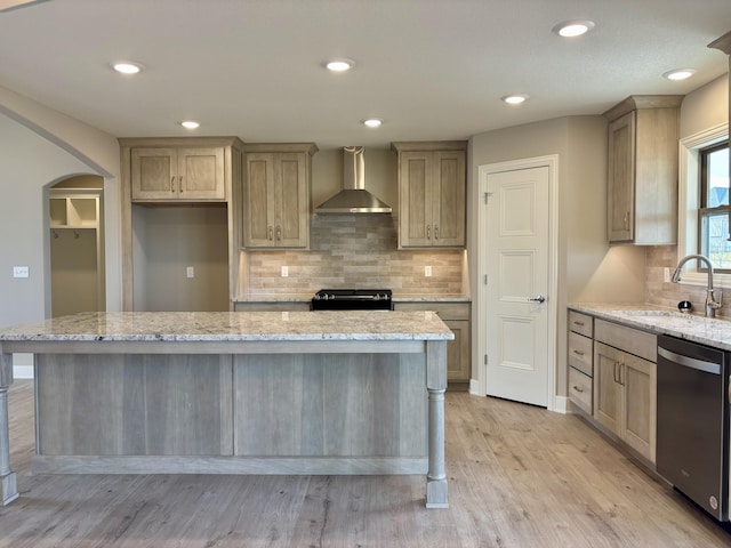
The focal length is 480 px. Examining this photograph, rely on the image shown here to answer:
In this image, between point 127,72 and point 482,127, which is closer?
point 127,72

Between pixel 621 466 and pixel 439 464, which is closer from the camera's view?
pixel 439 464

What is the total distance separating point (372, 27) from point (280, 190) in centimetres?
270

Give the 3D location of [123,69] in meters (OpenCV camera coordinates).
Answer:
(-1.41, -1.20, 2.83)

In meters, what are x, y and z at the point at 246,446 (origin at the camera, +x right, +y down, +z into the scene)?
(-0.69, 1.00, 2.81)

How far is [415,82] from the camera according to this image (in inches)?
122

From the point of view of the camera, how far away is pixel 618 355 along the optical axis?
3086 millimetres

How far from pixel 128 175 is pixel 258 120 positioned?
155cm

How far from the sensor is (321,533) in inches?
87.9

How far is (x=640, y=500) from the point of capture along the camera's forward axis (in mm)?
2535

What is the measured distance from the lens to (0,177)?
15.6 ft

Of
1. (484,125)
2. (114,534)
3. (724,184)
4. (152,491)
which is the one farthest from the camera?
(484,125)

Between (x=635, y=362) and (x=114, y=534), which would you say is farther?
(x=635, y=362)

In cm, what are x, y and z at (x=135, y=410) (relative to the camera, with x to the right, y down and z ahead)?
(-133, 79, 280)

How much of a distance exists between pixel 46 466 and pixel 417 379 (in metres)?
2.22

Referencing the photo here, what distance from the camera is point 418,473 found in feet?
9.17

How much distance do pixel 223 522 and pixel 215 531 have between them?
8 cm

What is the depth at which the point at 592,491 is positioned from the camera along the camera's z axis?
2.63m

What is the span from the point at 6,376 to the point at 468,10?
2.91 m

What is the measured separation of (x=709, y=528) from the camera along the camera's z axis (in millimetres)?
2268

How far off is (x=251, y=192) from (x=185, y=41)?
2.41 meters

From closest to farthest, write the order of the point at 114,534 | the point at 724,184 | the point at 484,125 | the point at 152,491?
the point at 114,534
the point at 152,491
the point at 724,184
the point at 484,125

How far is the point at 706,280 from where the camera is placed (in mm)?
3180
